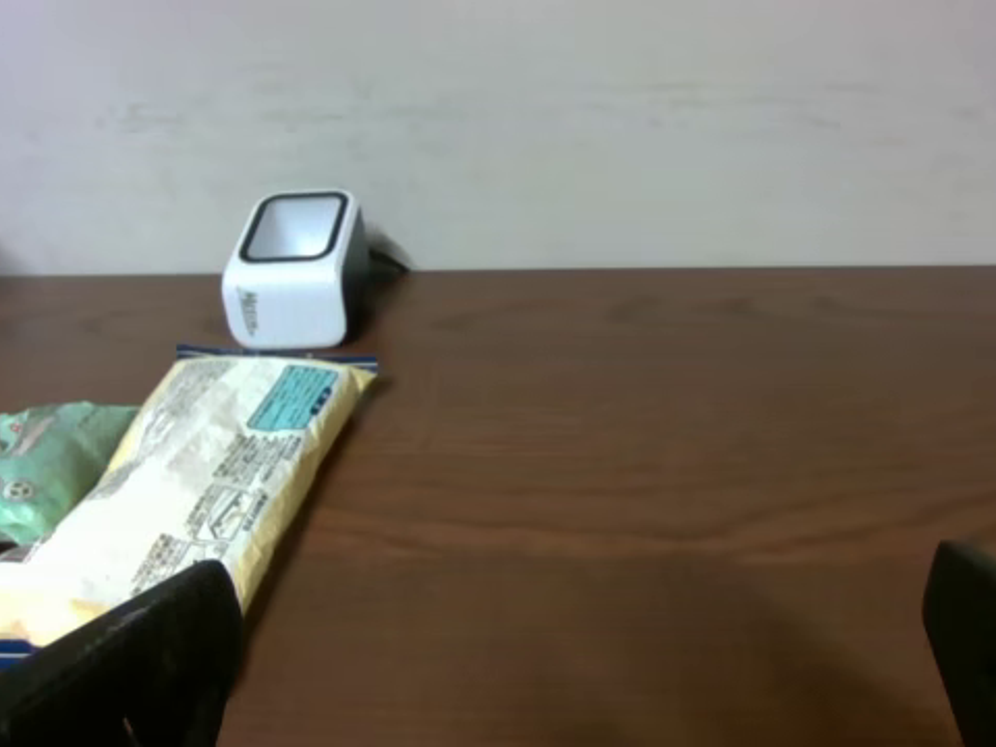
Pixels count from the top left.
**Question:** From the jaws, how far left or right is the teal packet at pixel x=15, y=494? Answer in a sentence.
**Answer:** The horizontal offset in the image from the tool tip to the teal packet at pixel x=15, y=494 is 27.0 cm to the left.

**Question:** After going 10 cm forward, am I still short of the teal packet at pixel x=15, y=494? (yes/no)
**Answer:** Yes.

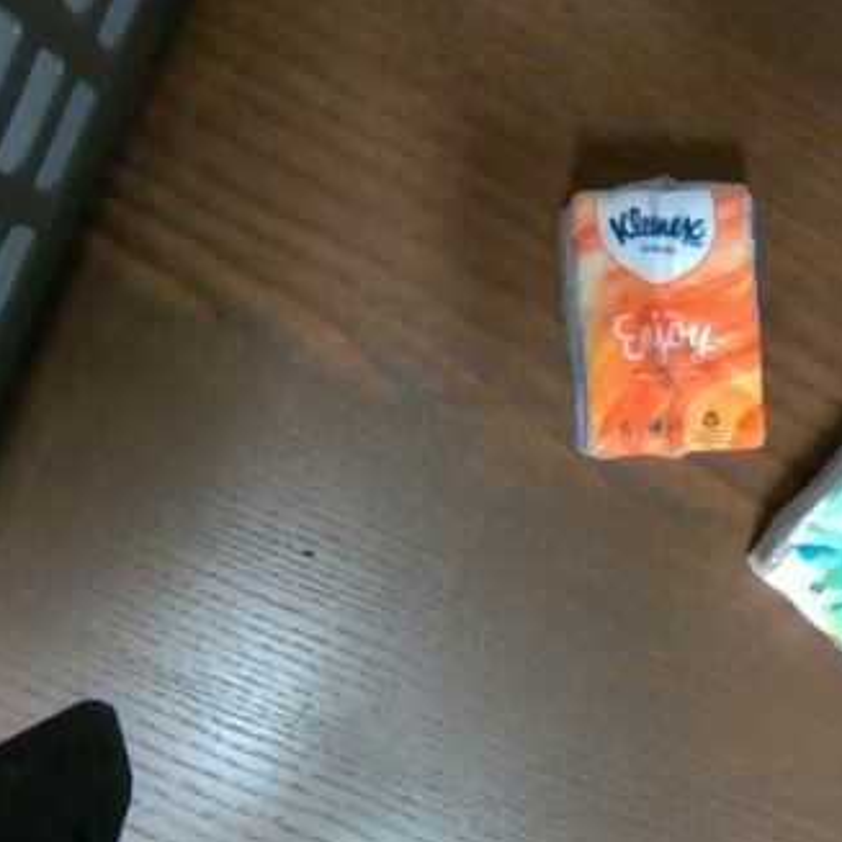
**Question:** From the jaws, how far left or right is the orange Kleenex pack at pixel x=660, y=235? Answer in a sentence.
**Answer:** The horizontal offset in the image from the tool tip to the orange Kleenex pack is 3.6 cm to the right.

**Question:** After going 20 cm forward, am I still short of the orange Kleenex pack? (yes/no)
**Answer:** No.

